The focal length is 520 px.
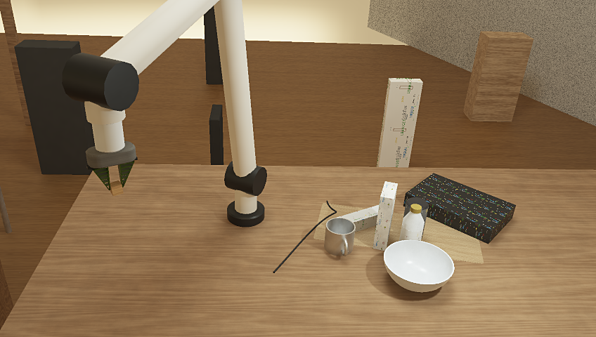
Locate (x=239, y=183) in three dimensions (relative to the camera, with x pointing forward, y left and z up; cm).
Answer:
(153.2, 17.3, -4.4)

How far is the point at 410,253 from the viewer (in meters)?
1.464

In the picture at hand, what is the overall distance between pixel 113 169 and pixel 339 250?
35.33 inches

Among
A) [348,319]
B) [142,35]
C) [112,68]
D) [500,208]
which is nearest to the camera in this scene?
[112,68]

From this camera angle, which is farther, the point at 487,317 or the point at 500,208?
the point at 500,208

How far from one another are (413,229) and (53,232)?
189.7cm

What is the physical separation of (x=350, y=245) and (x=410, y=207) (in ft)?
0.685

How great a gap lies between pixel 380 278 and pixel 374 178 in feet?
1.806

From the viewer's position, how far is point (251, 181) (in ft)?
4.966

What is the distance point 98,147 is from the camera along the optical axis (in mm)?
978

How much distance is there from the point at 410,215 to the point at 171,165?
91.2 centimetres

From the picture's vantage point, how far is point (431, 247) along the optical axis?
1.448 meters

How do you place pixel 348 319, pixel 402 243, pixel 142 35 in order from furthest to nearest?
1. pixel 402 243
2. pixel 348 319
3. pixel 142 35

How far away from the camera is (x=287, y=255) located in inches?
57.90

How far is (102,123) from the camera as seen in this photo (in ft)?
3.104

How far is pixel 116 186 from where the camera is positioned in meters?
1.031

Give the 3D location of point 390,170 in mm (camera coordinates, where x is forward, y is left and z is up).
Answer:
(1952, -347, -9)

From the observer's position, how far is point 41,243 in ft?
8.153

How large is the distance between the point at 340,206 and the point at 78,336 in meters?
0.872

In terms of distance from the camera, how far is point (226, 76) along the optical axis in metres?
1.334

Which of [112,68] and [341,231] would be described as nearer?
[112,68]

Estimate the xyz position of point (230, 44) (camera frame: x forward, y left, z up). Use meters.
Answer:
(1.276, 0.165, 0.304)
